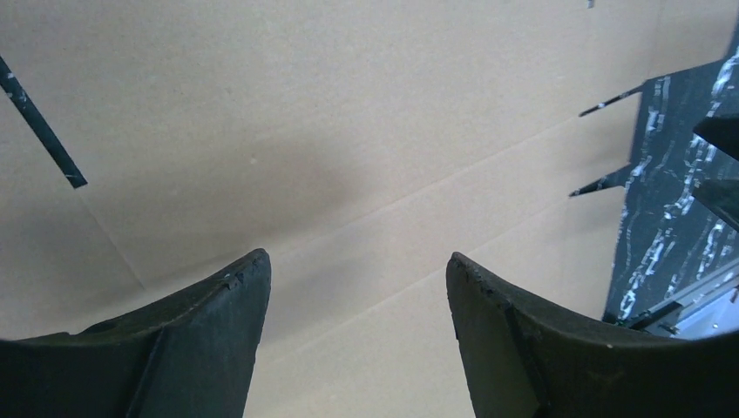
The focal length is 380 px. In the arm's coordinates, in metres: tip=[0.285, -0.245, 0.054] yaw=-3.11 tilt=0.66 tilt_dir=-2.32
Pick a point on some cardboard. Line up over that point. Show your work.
Cardboard: at (355, 135)
Where the gripper would land: (321, 223)
Offset right in the picture ≈ 0.017 m
Offset up in the picture ≈ 0.039 m
Picture right, in the arm's axes = (cos(yaw), sin(yaw)) = (cos(-3.11), sin(-3.11)) = (-1.000, -0.032)
Picture up, in the arm's axes = (-sin(yaw), cos(yaw)) = (0.032, -1.000)
Move = offset right · picture right + offset up · picture up = 0.017 · (-1.000, -0.032) + 0.039 · (0.032, -1.000) = (-0.016, -0.040) m
New position = tip + move = (0.285, -0.245) + (-0.016, -0.040) = (0.269, -0.285) m
Distance to move = √((-0.016)² + (-0.040)²) = 0.043 m
Lined up to begin with (within 0.02 m)? 0.043 ≥ 0.02, so no
